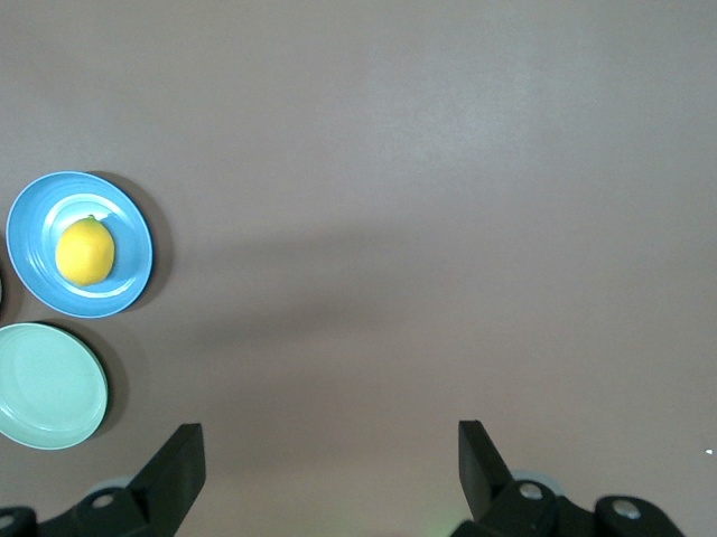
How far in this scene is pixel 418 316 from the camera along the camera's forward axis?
0.59 meters

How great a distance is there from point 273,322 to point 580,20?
537 mm

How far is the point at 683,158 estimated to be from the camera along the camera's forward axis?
0.53 m

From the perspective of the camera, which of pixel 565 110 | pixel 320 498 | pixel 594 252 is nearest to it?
pixel 565 110

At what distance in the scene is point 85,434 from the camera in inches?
24.84

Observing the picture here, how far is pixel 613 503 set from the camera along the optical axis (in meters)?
0.10

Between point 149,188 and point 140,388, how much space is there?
29.6 cm

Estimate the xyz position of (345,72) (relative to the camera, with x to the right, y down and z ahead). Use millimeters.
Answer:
(-19, -244, 531)

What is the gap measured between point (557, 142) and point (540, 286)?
18.5cm

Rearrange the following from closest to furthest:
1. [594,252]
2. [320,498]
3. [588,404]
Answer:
[594,252] < [588,404] < [320,498]

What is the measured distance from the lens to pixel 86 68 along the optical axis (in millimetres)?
549

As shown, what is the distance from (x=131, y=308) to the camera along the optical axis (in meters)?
0.61

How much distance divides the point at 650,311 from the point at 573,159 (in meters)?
0.23

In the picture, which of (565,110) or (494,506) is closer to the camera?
(494,506)

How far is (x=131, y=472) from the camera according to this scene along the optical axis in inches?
26.33

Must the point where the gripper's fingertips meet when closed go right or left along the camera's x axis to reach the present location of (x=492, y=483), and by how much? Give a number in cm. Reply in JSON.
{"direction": "right", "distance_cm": 4.5}

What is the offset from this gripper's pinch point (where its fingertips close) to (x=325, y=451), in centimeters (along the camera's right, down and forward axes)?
(-4.3, 21.0, 47.8)

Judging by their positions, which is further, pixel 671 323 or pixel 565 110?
pixel 671 323

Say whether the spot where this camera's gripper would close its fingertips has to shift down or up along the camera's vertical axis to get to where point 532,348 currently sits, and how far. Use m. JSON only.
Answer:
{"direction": "down", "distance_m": 0.047}

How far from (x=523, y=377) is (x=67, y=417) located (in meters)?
0.67

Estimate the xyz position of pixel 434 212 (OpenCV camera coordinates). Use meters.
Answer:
(0.094, -0.075, 0.560)

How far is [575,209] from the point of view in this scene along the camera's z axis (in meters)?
0.55

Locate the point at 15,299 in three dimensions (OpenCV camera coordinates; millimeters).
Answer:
(-500, 42, 619)

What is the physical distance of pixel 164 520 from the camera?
11.8 cm

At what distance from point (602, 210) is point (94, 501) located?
593 millimetres

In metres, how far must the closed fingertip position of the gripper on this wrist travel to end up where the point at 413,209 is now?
0.43
